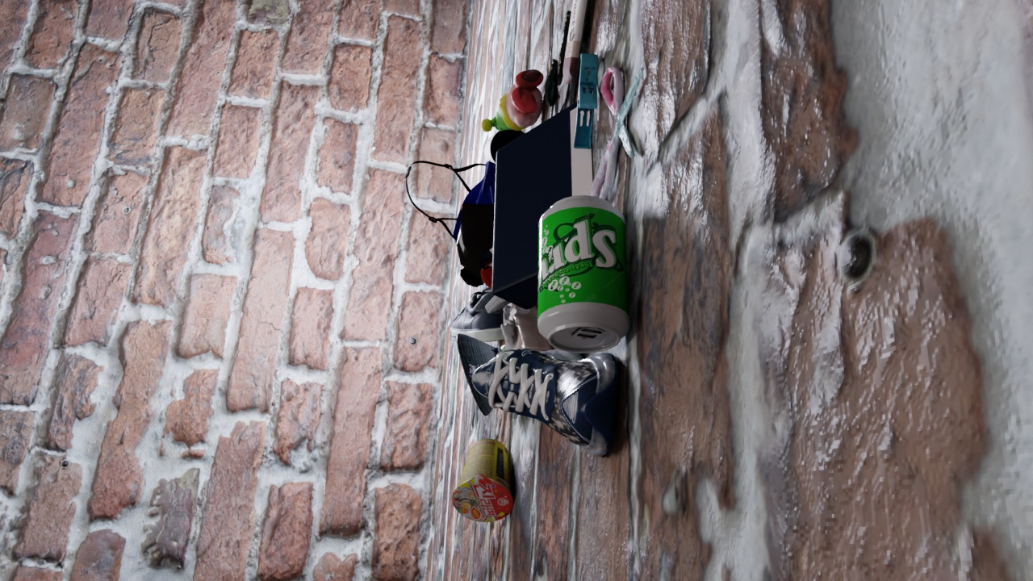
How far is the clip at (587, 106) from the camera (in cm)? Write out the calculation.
Edges: (590, 53), (583, 148)
Physical span across the line of sight ≈ 11.5 cm
Apparent span = √((590 - 583)² + (148 - 53)²) = 95 px
Focal length ≈ 740 px
Distance from the camera = focal length × physical span / apparent span = 740 × 11.5 / 95 = 89.6 cm
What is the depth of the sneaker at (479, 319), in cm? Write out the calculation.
Edges: (452, 321), (503, 321)
Physical span across the line of sight ≈ 10.1 cm
Apparent span = 503 - 452 = 51 px
Distance from the camera = focal length × physical span / apparent span = 740 × 10.1 / 51 = 146.5 cm
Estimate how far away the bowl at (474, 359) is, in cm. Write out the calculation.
Edges: (489, 344), (481, 411)
Physical span across the line of sight ≈ 10.7 cm
Apparent span = √((489 - 481)² + (411 - 344)²) = 67 px
Distance from the camera = focal length × physical span / apparent span = 740 × 10.7 / 67 = 118.2 cm
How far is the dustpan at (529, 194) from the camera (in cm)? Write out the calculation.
Edges: (542, 122), (534, 306)
Physical span across the line of sight ≈ 25.2 cm
Apparent span = √((542 - 534)² + (306 - 122)²) = 184 px
Distance from the camera = focal length × physical span / apparent span = 740 × 25.2 / 184 = 101.3 cm
